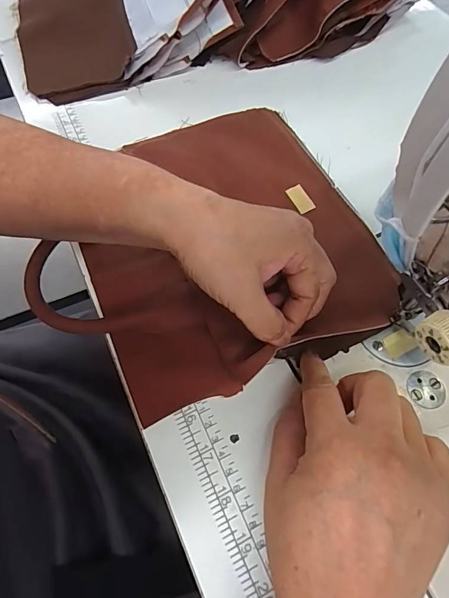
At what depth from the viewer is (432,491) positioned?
19.7cm

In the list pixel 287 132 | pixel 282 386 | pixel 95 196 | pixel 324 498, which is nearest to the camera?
pixel 324 498

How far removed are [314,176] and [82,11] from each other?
1.112 feet

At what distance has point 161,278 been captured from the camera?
0.980 feet

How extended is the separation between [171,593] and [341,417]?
244 mm

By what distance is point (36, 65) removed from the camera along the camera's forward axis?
40.3cm

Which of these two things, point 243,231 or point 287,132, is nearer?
point 243,231

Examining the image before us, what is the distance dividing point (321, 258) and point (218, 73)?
287 mm

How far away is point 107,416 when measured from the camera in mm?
406

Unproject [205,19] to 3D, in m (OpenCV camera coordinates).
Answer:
(-0.020, -0.291, 0.381)

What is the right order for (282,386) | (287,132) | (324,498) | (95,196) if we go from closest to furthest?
(324,498)
(95,196)
(282,386)
(287,132)

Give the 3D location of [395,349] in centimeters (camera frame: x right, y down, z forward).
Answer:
(12.1, 3.3, 28.2)

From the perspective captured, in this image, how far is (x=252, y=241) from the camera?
0.23 meters

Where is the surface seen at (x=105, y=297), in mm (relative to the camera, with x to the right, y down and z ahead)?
(-88, -4, 290)

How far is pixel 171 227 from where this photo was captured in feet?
0.71

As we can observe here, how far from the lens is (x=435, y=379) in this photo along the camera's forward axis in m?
0.27

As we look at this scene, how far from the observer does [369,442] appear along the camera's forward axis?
197 millimetres

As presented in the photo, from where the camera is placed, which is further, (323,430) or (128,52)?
(128,52)

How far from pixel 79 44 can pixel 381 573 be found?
0.52m

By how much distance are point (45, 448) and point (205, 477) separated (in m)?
0.19

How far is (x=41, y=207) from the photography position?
0.23 m

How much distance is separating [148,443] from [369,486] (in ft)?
0.43

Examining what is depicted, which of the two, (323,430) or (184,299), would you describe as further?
(184,299)
